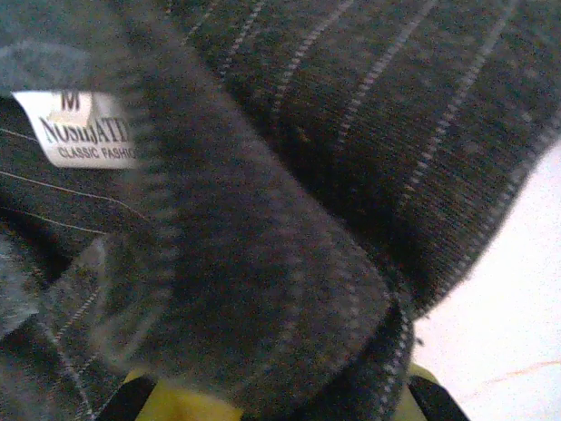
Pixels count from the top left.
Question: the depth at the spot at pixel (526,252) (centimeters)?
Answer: Roughly 22.3 cm from the viewpoint.

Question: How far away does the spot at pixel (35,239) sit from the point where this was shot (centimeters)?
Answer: About 15.7 cm from the camera.

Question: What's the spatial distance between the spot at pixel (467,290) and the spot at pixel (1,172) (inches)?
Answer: ~9.9 in

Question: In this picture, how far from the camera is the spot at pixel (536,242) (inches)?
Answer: Estimated at 8.8 in.

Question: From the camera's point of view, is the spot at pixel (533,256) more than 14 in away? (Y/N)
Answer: N

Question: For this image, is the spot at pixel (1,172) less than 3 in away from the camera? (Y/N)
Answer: N

